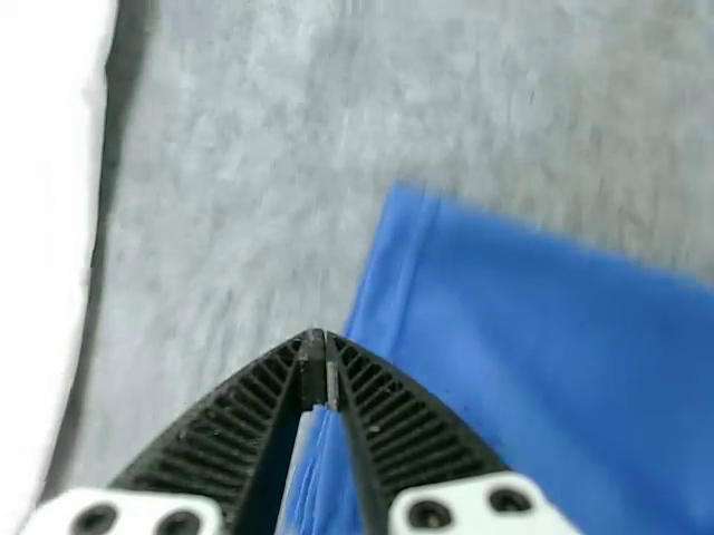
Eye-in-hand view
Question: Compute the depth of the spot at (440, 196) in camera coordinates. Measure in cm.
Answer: 18.3 centimetres

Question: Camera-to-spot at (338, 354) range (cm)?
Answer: 11.9 centimetres

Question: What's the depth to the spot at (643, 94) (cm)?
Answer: 17.7 centimetres

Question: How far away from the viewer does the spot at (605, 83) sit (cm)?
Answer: 17.6 centimetres

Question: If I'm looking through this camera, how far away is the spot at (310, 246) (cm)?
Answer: 19.1 centimetres

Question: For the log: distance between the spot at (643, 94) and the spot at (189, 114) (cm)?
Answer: 15.9 centimetres

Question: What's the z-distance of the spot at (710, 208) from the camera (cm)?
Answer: 18.0 centimetres

